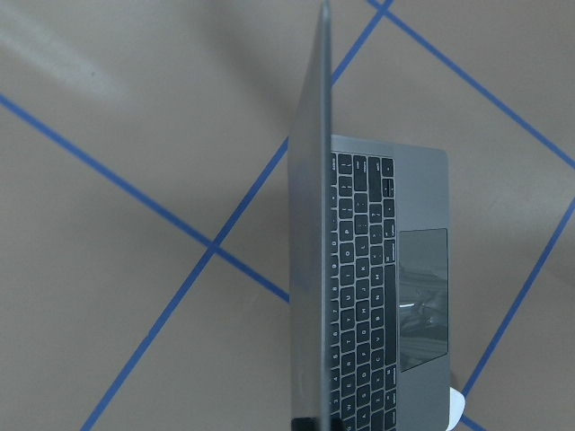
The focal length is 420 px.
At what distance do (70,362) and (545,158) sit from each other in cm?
69.9

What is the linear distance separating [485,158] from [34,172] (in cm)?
59.5

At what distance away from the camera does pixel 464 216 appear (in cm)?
58.6

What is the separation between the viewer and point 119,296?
50.8 centimetres

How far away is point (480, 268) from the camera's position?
0.59 m

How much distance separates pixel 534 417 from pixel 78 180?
0.69m

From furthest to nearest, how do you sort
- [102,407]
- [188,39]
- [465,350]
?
[465,350]
[188,39]
[102,407]

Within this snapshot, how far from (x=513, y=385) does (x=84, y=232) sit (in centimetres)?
61.1

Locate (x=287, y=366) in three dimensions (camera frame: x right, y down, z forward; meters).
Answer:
(-0.001, 0.193, 0.537)

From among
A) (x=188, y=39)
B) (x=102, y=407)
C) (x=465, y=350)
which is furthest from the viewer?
(x=465, y=350)

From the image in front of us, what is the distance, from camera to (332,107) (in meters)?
0.57

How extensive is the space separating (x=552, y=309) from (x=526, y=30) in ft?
1.36

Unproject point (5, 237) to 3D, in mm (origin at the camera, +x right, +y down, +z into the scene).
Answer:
(-332, 24, 490)

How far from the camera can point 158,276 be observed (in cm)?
51.6

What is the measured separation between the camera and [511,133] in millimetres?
606

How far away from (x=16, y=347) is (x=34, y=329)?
27 mm

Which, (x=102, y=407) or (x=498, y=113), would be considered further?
(x=498, y=113)

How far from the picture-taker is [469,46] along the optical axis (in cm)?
59.5

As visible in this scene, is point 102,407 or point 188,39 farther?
point 188,39

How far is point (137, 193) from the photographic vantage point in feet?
1.69

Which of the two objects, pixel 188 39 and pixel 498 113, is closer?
pixel 188 39

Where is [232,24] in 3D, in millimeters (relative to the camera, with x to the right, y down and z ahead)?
(-72, -253, 547)

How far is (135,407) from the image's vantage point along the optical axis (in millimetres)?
505
